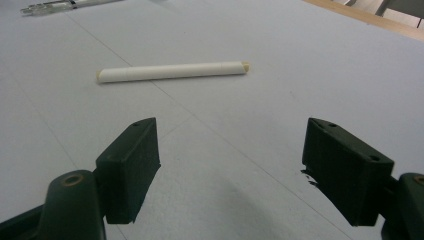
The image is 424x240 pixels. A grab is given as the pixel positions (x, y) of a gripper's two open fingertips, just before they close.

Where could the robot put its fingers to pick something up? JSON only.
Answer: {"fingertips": [[178, 61], [178, 88]]}

